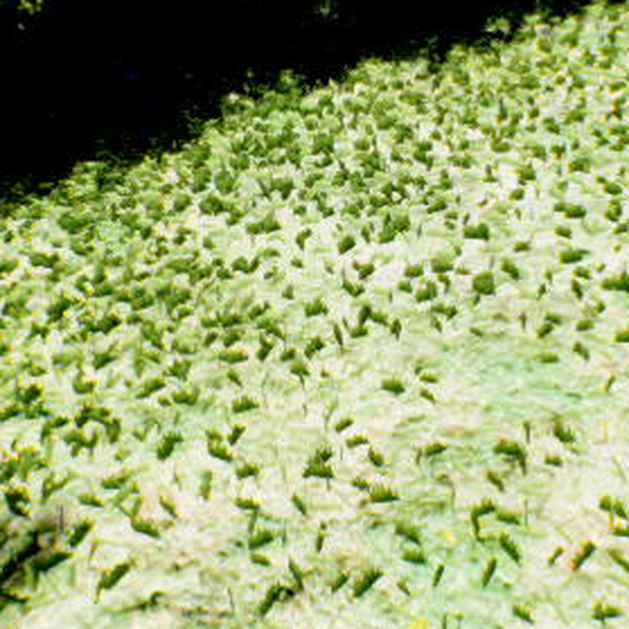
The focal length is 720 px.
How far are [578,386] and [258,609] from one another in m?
1.54

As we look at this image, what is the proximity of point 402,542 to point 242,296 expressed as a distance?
4.74ft

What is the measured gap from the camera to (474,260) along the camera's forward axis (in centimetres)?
369

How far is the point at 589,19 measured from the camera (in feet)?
18.1

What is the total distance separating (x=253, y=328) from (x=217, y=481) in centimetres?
79

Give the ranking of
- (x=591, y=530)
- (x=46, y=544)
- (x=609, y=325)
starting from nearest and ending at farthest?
(x=591, y=530)
(x=46, y=544)
(x=609, y=325)

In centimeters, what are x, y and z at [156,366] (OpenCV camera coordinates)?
(-71, 21, 336)

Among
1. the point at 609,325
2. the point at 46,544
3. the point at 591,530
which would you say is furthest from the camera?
the point at 609,325

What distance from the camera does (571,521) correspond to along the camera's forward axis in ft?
8.96

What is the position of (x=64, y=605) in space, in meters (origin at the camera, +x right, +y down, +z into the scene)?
(-0.87, 0.98, 2.74)

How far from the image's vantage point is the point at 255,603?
8.70ft

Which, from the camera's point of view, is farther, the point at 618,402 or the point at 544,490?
the point at 618,402

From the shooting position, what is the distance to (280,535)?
2.80 m

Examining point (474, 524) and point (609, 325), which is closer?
point (474, 524)

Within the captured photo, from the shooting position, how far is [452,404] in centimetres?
311

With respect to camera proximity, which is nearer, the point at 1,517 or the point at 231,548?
the point at 231,548

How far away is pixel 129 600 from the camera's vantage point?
2.71 meters

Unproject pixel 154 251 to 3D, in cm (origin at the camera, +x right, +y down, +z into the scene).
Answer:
(-85, -36, 385)

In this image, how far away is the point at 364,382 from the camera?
3.22m

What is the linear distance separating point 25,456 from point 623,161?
3.51 metres

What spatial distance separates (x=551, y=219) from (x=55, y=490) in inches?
107

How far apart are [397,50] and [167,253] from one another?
2.66m

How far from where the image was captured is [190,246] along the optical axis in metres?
3.86
